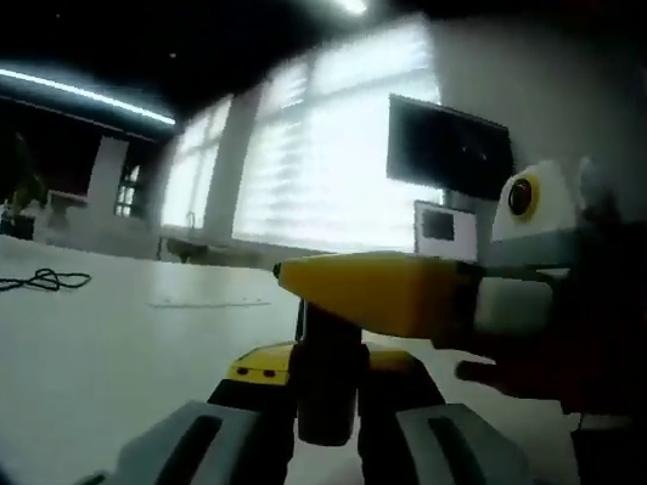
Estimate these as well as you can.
the point at column 212, row 181 vs the monitor at column 448, row 146 depth delta	1786 millimetres
lens-to-point at column 220, row 366 distance	245 millimetres
depth at the point at column 138, row 97	2680 millimetres
less depth (the bottle at column 326, row 371 vs the point at column 162, row 325)	the bottle at column 326, row 371
camera-to-point at column 352, row 83 distance	1724 millimetres
the point at column 127, row 88 distance to camera	2370 millimetres
